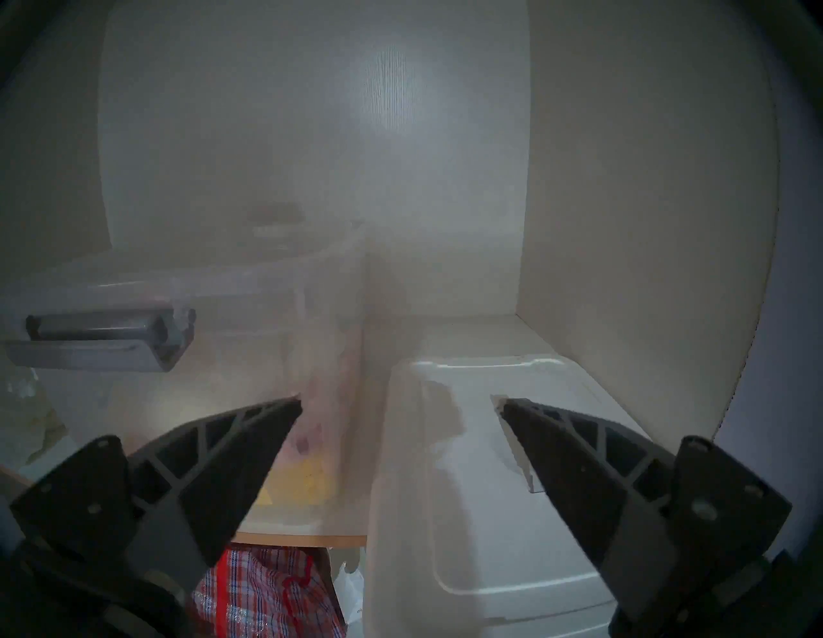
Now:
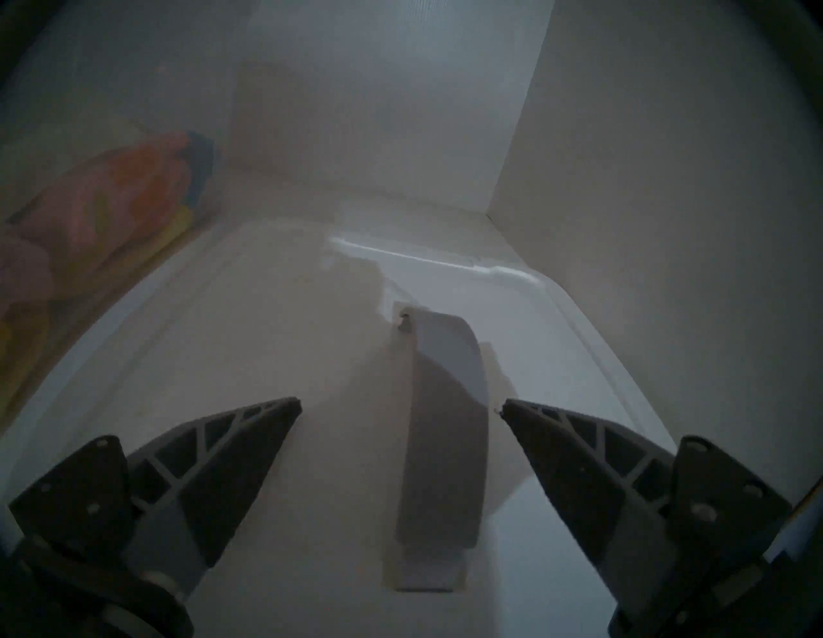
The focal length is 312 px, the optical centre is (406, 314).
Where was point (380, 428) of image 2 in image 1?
[507, 450]
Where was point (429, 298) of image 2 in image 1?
[504, 389]
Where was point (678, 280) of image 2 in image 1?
[629, 352]
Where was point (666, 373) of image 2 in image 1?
[636, 400]
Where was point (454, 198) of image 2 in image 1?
[490, 308]
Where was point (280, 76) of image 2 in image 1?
[364, 258]
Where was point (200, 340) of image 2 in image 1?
[418, 431]
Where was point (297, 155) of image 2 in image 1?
[382, 305]
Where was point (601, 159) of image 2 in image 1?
[579, 284]
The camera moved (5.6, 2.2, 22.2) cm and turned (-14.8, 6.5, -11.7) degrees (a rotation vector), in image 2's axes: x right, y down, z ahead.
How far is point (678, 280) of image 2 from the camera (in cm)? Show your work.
In image 1: (629, 352)
Lens distortion: too large to triangulate
Depth by eye ≈ 17.6 cm
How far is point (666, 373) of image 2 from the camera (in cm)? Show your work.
In image 1: (636, 400)
Lens distortion: too large to triangulate
Depth by eye ≈ 17.7 cm
